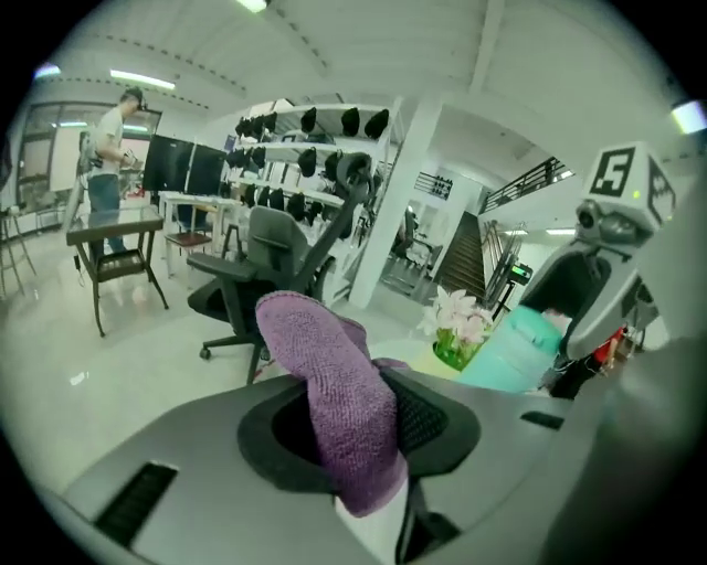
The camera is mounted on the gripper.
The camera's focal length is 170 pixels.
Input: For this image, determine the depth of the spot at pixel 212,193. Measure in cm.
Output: Measured from the camera, the spot at pixel 212,193 is 132.6 cm away.
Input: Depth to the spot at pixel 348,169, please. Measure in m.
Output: The spot at pixel 348,169 has a depth from the camera of 0.521 m.
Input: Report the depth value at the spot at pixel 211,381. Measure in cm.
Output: Relative to the camera, the spot at pixel 211,381 sits at a depth of 64.4 cm.
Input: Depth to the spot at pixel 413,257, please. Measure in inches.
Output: Along the camera's viewing axis, the spot at pixel 413,257 is 75.9 in out.
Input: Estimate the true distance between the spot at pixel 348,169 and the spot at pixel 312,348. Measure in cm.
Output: Measured in 3D, the distance from the spot at pixel 348,169 to the spot at pixel 312,348 is 62.6 cm.
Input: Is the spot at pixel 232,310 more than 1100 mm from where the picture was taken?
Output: No
